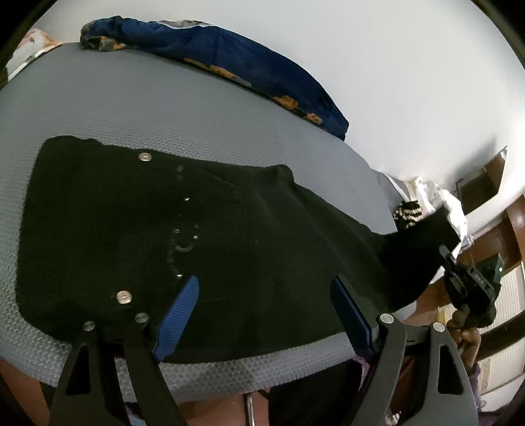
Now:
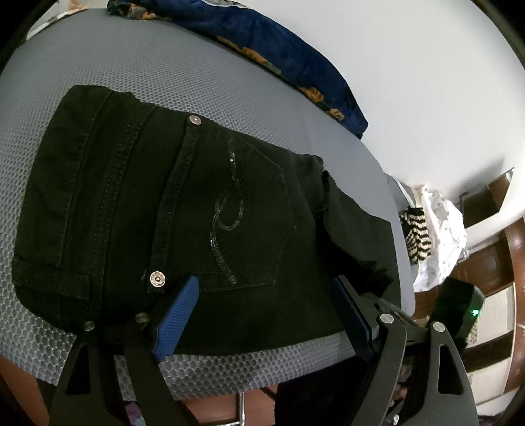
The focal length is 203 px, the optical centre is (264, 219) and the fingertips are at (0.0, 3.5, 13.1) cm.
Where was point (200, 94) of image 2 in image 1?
[166, 122]
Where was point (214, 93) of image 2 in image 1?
[180, 117]
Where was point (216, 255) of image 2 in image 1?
[175, 274]
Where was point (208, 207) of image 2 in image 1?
[164, 233]
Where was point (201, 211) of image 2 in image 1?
[157, 237]
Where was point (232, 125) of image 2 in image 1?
[195, 147]
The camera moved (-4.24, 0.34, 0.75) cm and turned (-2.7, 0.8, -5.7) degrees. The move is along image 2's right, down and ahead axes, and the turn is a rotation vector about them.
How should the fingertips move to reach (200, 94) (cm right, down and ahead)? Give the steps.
In image 1: (166, 122)
Lens distortion: too large to triangulate
Depth by eye ≈ 22.1 cm
Right of the camera ≈ -8.4 cm
Down from the camera ≈ -16.5 cm
From the fingertips = (right, down, depth) - fingertips = (-8.4, -16.5, 22.1) - (0.0, 3.5, 13.1) = (-8.4, -20.0, 9.0) cm
If I closed now, would that point be between the fingertips? no
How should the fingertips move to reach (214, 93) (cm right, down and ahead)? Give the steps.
In image 1: (180, 117)
Lens distortion: too large to triangulate
Depth by eye ≈ 24.0 cm
Right of the camera ≈ -7.0 cm
Down from the camera ≈ -17.9 cm
From the fingertips = (right, down, depth) - fingertips = (-7.0, -17.9, 24.0) - (0.0, 3.5, 13.1) = (-7.0, -21.4, 10.9) cm
If I closed now, would that point be between the fingertips? no
